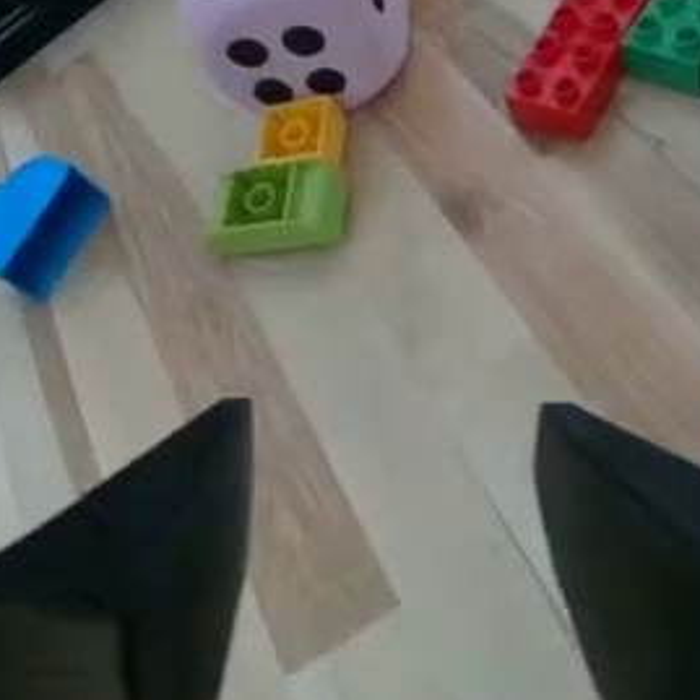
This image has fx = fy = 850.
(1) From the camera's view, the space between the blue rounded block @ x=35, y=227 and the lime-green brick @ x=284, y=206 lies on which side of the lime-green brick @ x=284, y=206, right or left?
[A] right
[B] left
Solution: B
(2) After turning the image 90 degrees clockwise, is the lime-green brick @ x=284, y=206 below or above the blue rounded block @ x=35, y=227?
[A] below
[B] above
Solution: A
